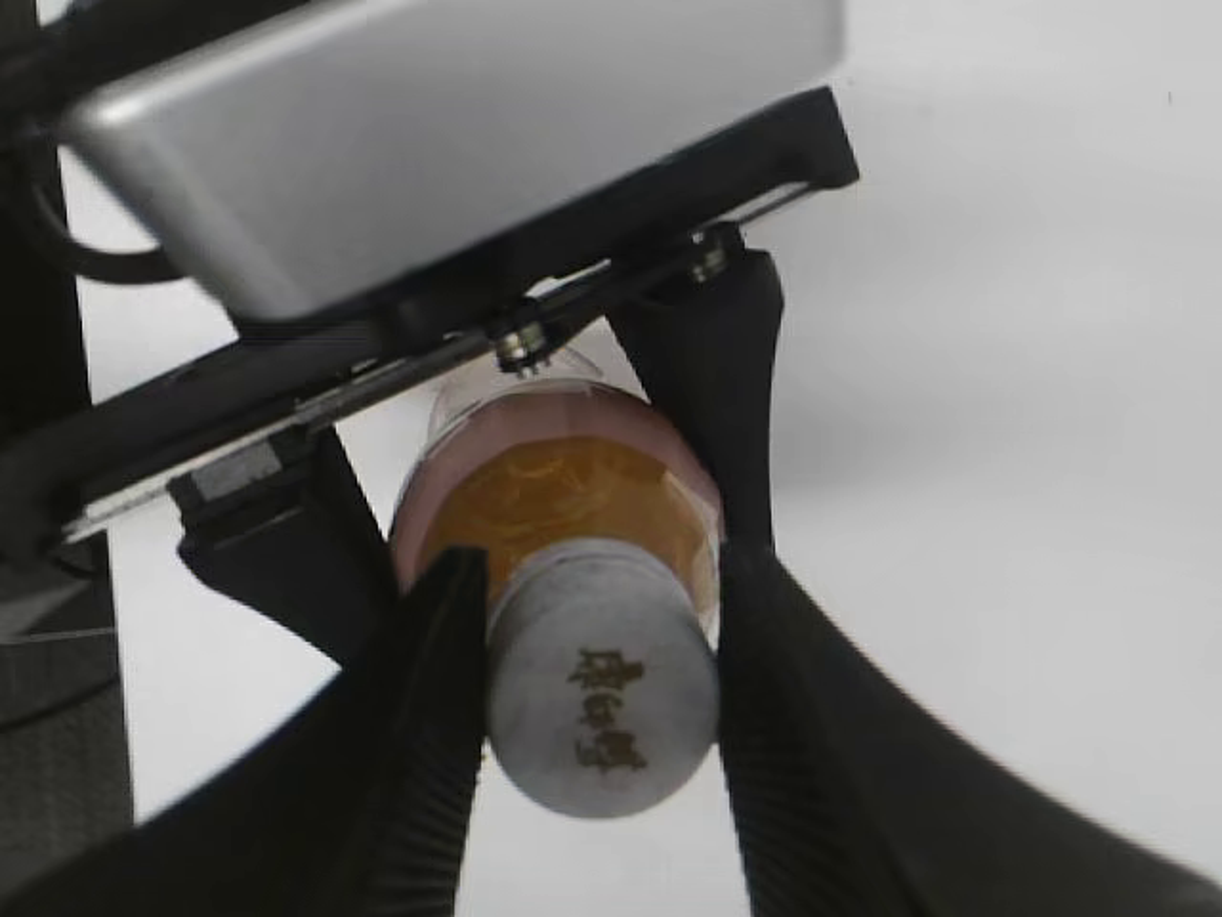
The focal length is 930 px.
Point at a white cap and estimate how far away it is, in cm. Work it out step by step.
Pixel: (600, 658)
Edge pixels: (604, 539), (604, 816)
Span in pixels = 816 - 539 = 277 px
True span ~ 3.3 cm
Distance from the camera = focal length * true span / span in pixels = 930 * 3.3 / 277 = 11.1 cm
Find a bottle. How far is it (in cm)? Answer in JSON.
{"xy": [554, 472], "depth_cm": 15.0}
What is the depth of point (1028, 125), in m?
0.333
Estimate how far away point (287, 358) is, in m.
0.139
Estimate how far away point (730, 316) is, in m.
0.161
